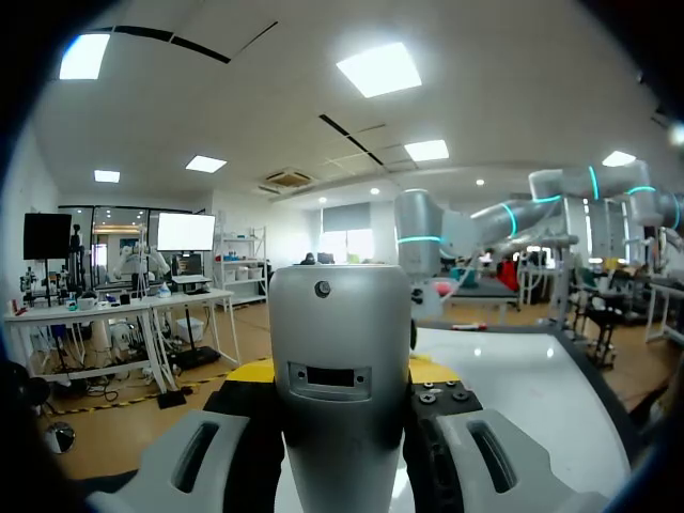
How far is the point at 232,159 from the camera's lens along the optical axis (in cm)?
299.1

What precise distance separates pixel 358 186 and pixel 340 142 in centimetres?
168.1

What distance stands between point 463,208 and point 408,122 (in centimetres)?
284.3

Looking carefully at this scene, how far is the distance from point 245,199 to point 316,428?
212.89 inches

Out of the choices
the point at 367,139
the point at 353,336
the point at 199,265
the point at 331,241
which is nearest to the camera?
the point at 353,336

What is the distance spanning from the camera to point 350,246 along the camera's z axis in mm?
5535

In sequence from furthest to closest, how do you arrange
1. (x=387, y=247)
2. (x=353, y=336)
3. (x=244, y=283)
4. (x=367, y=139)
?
(x=387, y=247)
(x=244, y=283)
(x=367, y=139)
(x=353, y=336)

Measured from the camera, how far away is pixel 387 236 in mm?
5148

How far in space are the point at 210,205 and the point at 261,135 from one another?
100.99 inches

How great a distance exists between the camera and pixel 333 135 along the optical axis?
2.643m

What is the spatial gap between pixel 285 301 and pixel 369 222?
5.363 metres

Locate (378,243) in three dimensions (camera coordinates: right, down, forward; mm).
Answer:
(740, -488, 5232)

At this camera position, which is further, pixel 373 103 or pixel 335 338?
pixel 373 103

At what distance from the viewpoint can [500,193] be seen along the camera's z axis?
4030 millimetres

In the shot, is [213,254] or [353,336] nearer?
[353,336]

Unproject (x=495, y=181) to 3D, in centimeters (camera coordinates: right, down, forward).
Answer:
(293.3, -164.3, 356.5)

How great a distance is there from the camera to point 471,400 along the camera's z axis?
0.062 metres

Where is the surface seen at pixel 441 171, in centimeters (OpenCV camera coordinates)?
(167.8, -164.0, 352.3)

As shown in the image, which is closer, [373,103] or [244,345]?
[373,103]

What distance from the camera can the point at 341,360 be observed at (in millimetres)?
70

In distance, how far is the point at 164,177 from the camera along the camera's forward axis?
2.973 m

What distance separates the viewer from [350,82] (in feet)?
5.308

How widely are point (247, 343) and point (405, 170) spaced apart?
148.80 inches
